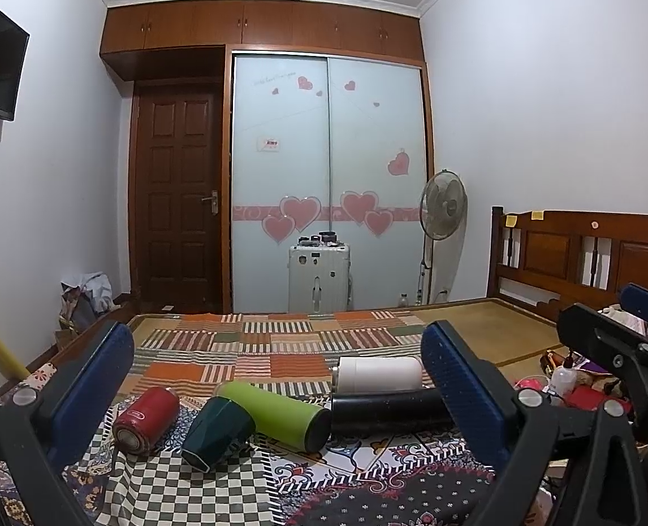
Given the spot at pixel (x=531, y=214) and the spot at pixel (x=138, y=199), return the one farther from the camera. the spot at pixel (x=138, y=199)
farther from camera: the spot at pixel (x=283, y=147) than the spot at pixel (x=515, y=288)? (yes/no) yes
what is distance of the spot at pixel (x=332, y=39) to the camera ~2.23 meters
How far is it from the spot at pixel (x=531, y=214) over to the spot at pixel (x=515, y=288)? ~0.41 meters
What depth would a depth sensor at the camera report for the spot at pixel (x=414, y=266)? ~2.63 meters
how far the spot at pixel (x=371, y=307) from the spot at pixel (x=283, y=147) ~1.34 meters
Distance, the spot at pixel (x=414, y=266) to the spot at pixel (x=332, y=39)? ~1.85 meters
